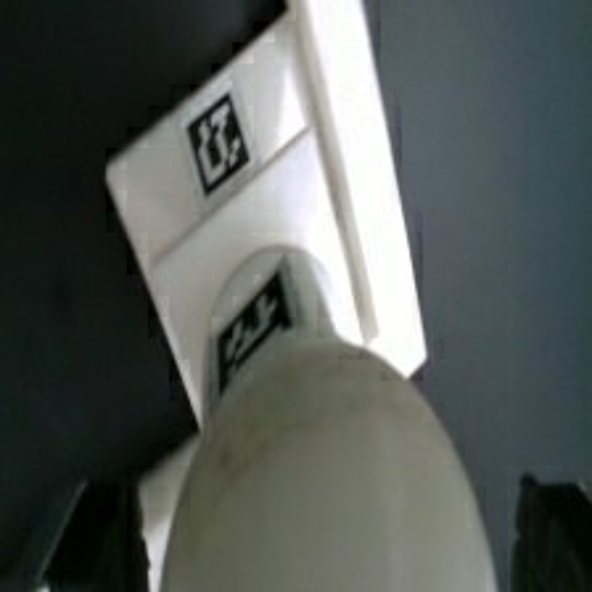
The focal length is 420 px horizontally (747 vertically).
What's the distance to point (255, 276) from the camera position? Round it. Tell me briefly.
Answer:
Somewhere near 12 cm.
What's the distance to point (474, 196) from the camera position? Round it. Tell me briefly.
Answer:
Somewhere near 23 cm.
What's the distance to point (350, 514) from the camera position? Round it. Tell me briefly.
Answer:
Somewhere near 6 cm.
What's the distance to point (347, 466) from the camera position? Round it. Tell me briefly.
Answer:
Somewhere near 6 cm.
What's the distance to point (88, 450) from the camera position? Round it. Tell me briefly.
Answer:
Somewhere near 20 cm.
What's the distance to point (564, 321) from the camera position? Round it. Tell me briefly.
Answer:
Somewhere near 26 cm.
